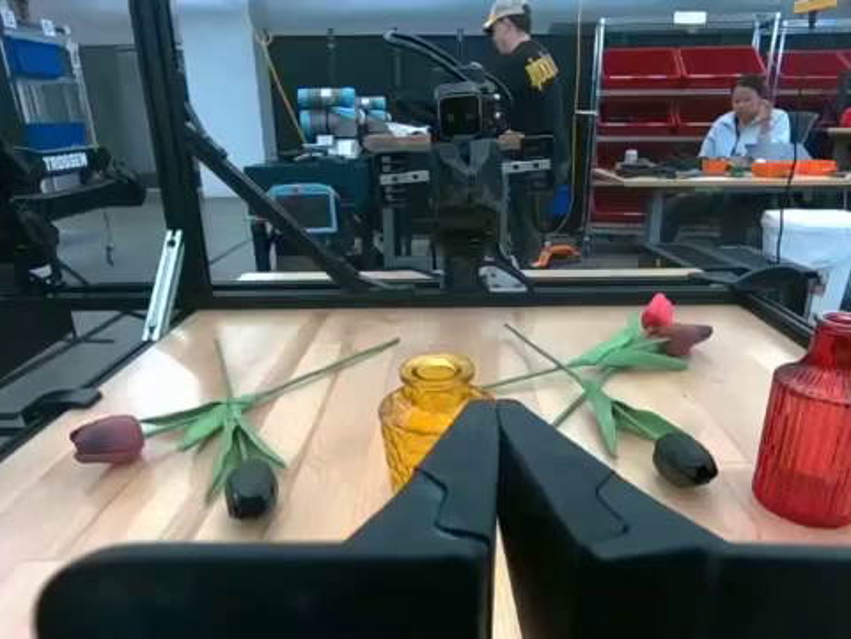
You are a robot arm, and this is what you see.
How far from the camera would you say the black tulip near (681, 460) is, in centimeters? 37.5 cm
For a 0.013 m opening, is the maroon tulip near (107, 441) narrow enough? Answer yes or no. No
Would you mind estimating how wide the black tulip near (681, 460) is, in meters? 0.040 m
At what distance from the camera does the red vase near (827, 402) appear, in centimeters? 32.6 cm
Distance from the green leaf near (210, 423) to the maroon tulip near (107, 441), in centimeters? 7.4 cm
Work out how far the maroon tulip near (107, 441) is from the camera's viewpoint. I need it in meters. 0.411 m
